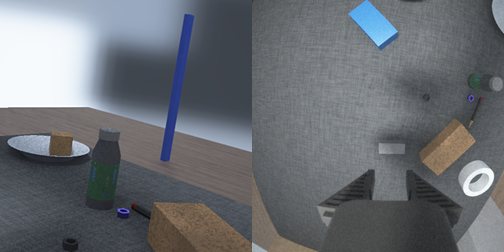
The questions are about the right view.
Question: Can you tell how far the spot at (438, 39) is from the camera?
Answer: About 340mm

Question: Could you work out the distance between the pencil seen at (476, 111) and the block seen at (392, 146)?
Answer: About 254mm

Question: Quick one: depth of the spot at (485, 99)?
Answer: About 370mm

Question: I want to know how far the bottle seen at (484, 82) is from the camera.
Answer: About 279mm

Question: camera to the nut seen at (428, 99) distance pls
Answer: About 382mm

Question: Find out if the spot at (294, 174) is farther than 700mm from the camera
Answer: No

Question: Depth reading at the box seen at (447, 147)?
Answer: About 370mm

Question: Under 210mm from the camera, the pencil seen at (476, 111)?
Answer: No

